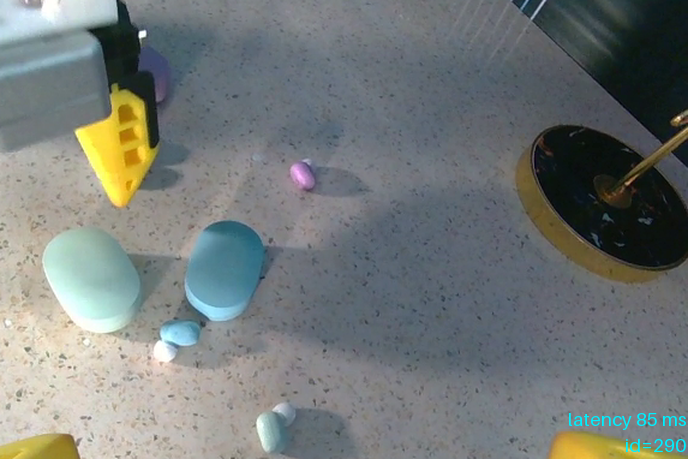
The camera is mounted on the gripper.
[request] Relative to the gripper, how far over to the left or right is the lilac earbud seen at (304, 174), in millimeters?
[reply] 3 mm to the left
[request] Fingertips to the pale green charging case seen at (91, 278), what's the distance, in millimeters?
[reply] 192 mm
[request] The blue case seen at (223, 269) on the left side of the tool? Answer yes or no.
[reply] yes
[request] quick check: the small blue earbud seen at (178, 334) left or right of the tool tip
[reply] left
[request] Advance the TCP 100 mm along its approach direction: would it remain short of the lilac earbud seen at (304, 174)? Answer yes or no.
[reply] yes
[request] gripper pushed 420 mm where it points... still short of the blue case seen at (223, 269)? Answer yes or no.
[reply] no
